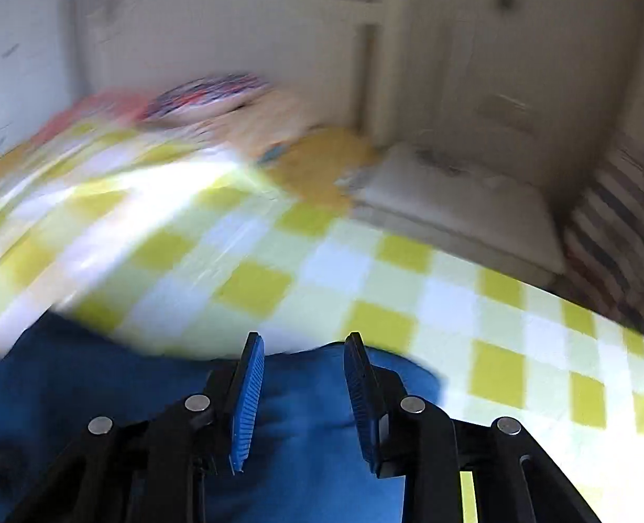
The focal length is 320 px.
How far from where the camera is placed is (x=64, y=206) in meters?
0.27

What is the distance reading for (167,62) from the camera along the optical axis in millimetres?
1040

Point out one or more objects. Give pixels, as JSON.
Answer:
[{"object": "jacket", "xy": [299, 468]}]

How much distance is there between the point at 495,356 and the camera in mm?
237

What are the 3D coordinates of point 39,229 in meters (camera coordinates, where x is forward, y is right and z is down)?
(0.243, -0.295, -0.036)

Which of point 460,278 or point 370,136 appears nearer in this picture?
point 460,278

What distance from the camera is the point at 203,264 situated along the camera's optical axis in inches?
11.28

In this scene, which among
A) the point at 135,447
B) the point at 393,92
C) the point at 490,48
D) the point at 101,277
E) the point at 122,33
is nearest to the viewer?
the point at 135,447

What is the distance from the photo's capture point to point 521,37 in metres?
0.60

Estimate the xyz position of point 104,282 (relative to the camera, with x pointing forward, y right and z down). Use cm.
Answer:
(25.8, -20.7, 2.0)

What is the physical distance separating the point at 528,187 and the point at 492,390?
848 mm

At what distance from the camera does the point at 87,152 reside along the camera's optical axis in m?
0.33

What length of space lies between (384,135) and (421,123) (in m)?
0.12

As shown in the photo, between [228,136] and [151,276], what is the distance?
22.15 inches

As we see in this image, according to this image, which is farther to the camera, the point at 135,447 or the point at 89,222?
the point at 89,222

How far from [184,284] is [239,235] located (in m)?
0.08

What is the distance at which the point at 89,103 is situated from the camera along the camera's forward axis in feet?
3.59

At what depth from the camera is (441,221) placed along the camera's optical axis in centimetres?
64.7
